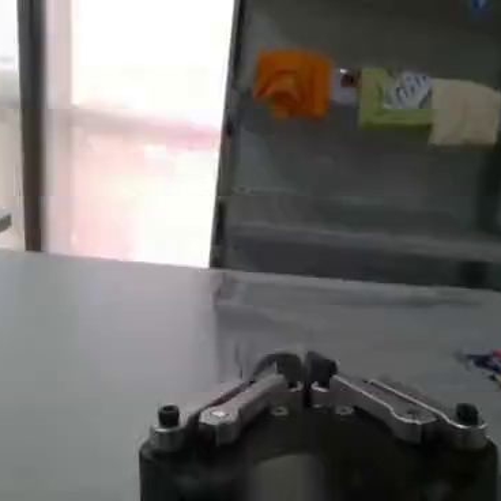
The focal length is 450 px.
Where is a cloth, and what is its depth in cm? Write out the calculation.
Pixel: (292, 79)
Endpoints: (253, 84), (328, 84)
Size in the image = 328 - 253 = 75 px
Actual size ≈ 18.1 cm
Depth = focal length × actual size / size in the image = 450 × 18.1 / 75 = 108.6 cm
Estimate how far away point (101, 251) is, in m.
1.75
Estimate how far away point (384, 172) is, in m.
1.55
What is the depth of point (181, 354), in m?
0.42
